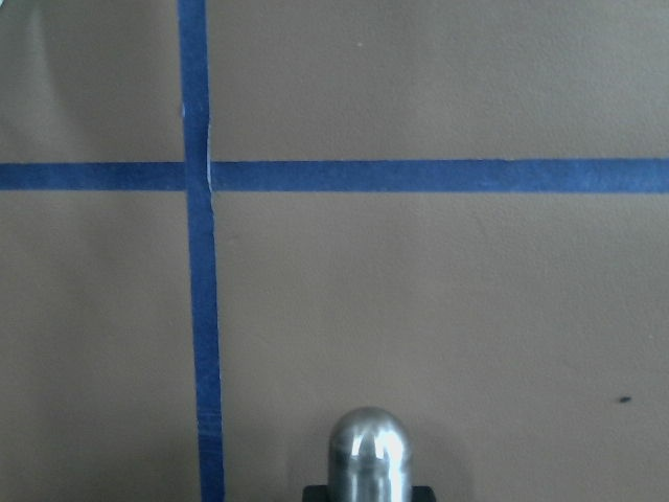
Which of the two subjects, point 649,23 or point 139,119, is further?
point 139,119

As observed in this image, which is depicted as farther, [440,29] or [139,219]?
[139,219]

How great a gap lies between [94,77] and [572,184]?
159 mm

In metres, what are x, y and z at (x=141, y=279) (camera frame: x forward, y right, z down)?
(0.175, -0.069, 0.009)

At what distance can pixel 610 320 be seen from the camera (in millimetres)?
145

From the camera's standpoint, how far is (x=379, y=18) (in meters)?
0.145

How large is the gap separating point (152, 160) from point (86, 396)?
0.096 metres

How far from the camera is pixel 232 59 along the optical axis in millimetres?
156

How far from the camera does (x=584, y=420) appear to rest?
0.151 m

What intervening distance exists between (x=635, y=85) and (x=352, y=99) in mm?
80

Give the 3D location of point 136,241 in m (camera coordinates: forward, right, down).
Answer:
(0.173, -0.071, -0.005)

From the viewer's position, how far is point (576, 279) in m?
0.145

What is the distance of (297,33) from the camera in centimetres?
15.1

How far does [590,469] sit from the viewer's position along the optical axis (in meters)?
0.153

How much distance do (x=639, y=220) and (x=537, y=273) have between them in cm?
3.1

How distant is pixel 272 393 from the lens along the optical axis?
0.171m

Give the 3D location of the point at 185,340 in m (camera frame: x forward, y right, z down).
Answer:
(0.175, -0.054, 0.031)

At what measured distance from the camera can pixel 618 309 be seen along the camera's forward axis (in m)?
0.144

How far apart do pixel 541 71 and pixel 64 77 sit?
6.17 inches

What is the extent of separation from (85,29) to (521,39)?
0.141m

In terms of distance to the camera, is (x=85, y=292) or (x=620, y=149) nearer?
(x=620, y=149)
